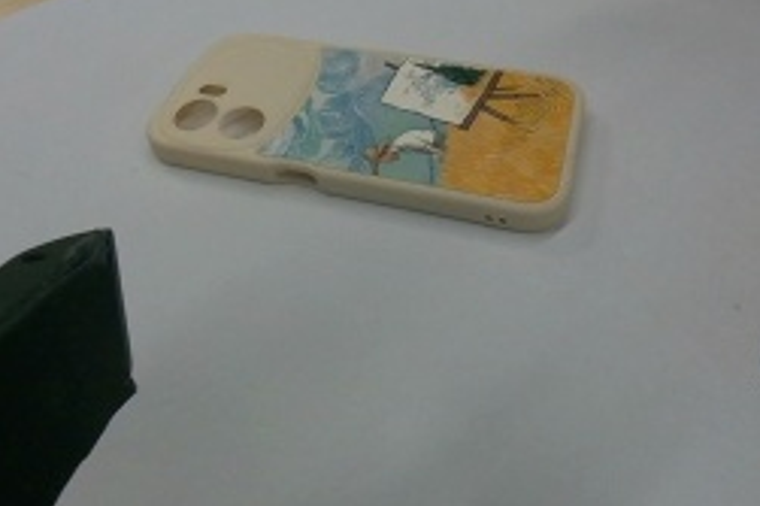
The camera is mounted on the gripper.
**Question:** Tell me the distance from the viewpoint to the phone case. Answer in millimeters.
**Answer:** approx. 255 mm

